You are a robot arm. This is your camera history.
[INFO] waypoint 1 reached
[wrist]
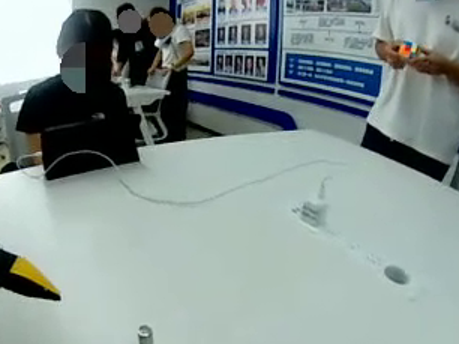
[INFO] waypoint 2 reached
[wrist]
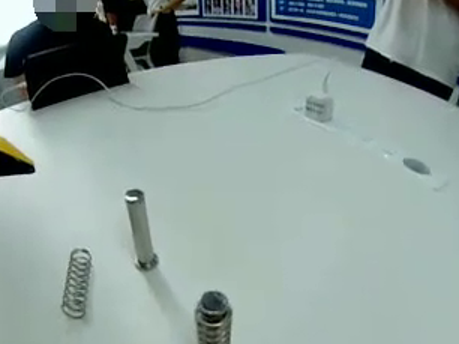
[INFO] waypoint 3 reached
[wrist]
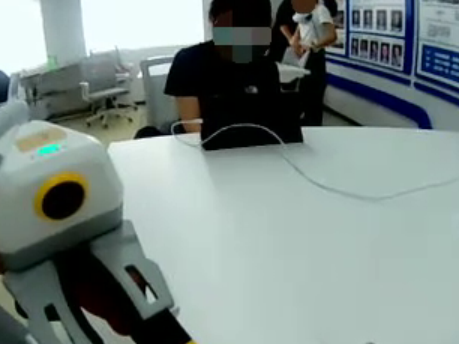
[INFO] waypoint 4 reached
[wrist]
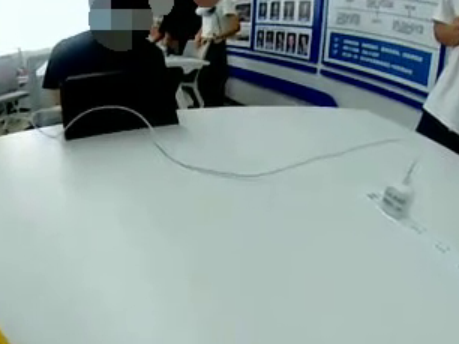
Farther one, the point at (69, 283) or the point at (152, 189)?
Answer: point at (152, 189)
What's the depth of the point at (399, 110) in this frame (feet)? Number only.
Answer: 7.0
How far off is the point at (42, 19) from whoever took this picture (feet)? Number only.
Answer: 11.2
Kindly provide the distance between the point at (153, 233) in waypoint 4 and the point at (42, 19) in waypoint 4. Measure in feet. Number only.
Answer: 14.9
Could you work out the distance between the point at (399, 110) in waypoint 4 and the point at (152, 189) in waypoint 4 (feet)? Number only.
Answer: 7.6
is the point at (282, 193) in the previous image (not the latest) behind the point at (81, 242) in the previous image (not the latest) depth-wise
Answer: yes
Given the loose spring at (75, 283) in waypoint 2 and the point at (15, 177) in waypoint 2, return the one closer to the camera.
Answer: loose spring at (75, 283) in waypoint 2
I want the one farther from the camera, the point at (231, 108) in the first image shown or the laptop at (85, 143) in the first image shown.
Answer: point at (231, 108) in the first image shown
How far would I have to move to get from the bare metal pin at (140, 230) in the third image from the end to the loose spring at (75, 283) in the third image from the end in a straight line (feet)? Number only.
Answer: 0.2
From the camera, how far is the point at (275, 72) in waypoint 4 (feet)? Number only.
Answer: 11.4
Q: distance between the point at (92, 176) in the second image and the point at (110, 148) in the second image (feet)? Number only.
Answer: 0.2
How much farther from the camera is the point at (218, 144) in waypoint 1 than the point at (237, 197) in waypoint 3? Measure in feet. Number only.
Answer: 1.4
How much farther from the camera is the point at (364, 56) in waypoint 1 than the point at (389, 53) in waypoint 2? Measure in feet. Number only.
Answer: 3.8
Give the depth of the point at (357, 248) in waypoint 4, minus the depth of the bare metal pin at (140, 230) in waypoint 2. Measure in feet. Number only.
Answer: 0.4
